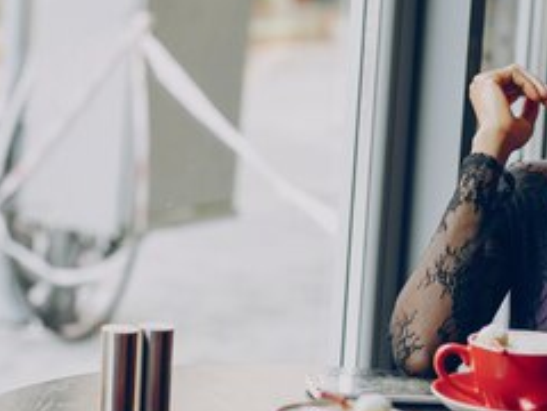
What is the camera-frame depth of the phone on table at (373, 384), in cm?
195.3
